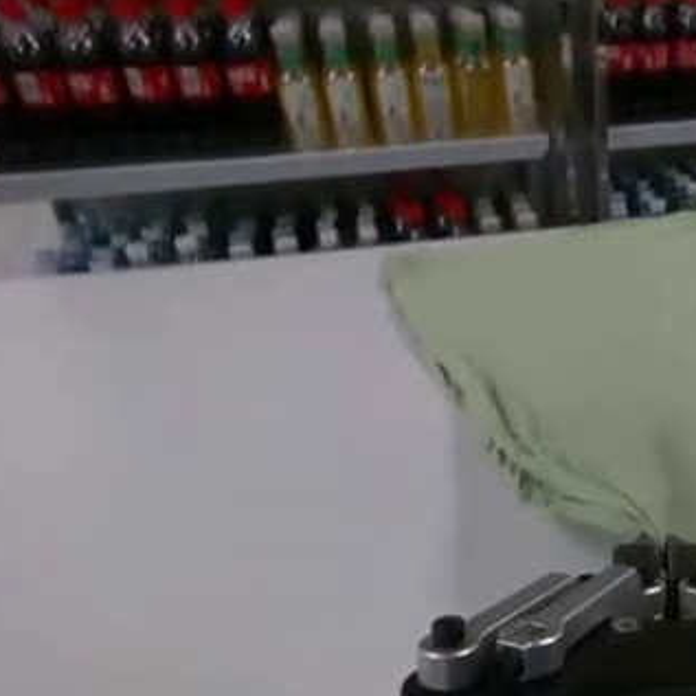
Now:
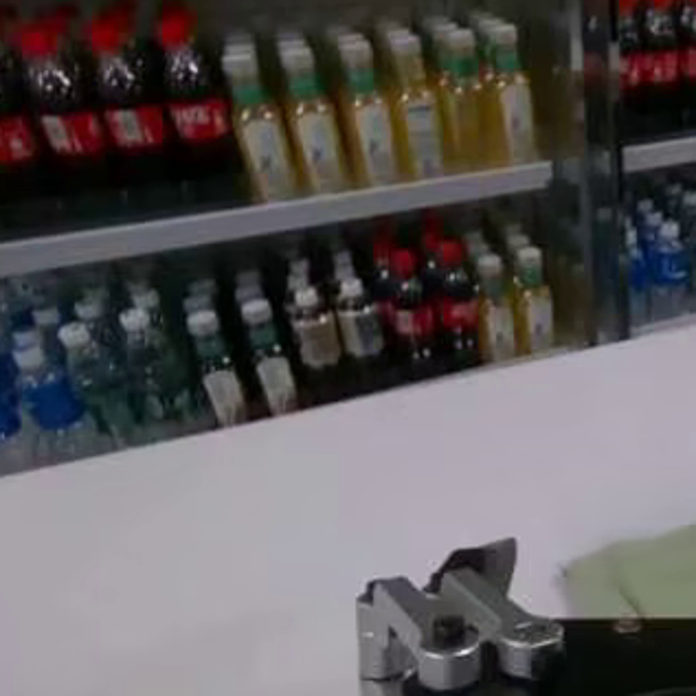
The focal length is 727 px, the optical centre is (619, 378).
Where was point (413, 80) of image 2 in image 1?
[429, 55]
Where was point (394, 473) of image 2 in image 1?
[304, 292]
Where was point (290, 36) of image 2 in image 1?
[332, 13]
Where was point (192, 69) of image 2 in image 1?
[246, 35]
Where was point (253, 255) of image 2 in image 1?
[293, 204]
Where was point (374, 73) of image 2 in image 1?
[396, 47]
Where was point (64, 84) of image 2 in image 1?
[144, 43]
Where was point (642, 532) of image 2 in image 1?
[457, 330]
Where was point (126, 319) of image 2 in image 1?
[179, 242]
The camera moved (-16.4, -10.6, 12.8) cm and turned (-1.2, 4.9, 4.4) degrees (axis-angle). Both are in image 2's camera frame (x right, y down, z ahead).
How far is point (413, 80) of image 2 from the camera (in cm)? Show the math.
Match in image 1: (429, 55)
Lens distortion: small
With the camera's turn undone = (429, 55) rotated by (1.2, -4.9, -4.4) degrees = (333, 46)
Parallax in x = 333 − 413 = -80 px
Pixels from centre = 333 − 619 = -286 px
Depth = (focal length × move right − pixels from centre × move ahead) ÷ parallax = (727 × (-16.4) − (-286) × 12.8) ÷ (-80) = (-11922.8 − (-3660.8)) ÷ (-80) = -8262 ÷ (-80) = 103.3 cm
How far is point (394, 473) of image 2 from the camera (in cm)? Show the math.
Match in image 1: (304, 292)
Lens distortion: small
With the camera's turn undone = (304, 292) rotated by (1.2, -4.9, -4.4) degrees = (220, 301)
Parallax in x = 220 − 394 = -174 px
Pixels from centre = 220 − 619 = -399 px
Depth = (focal length × move right − pixels from centre × move ahead) ÷ parallax = (727 × (-16.4) − (-399) × 12.8) ÷ (-174) = (-11922.8 − (-5107.2)) ÷ (-174) = -6815.6 ÷ (-174) = 39.2 cm
